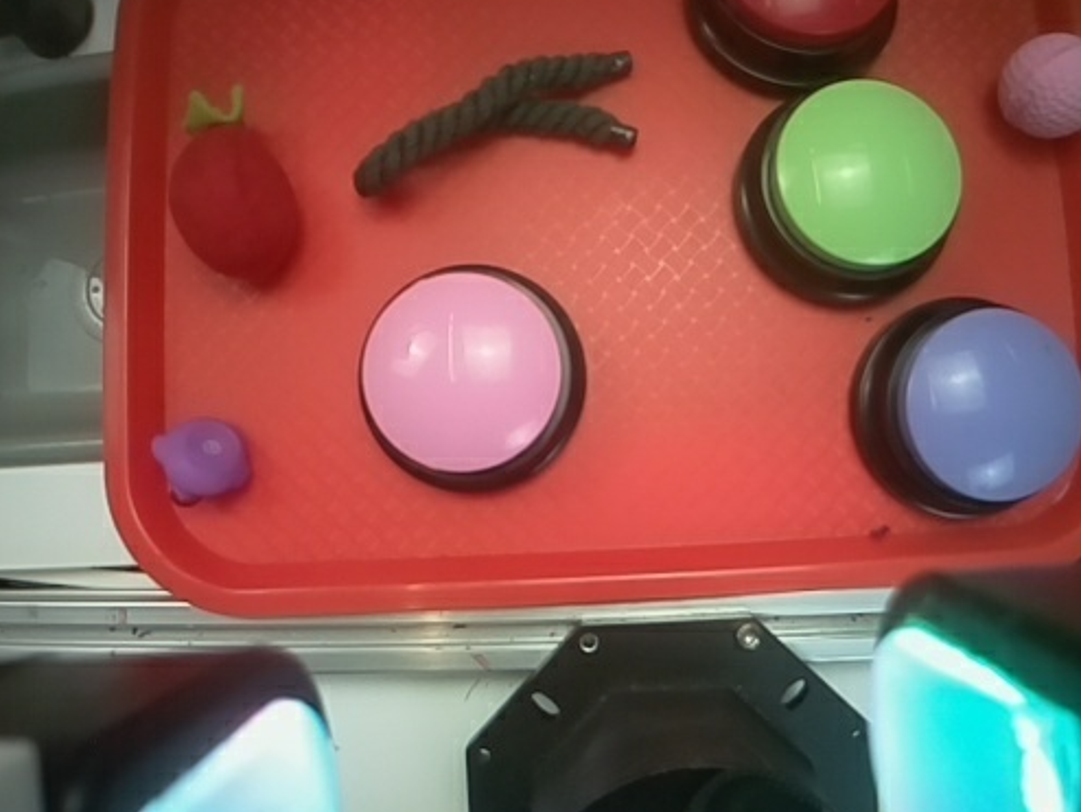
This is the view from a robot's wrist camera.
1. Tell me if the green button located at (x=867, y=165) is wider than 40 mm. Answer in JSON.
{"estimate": true}
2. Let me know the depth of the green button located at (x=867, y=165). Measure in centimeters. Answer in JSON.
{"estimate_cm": 26.3}
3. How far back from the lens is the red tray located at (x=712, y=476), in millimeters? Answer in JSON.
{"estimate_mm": 291}
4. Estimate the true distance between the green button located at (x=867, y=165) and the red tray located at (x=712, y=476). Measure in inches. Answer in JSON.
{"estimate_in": 5.2}
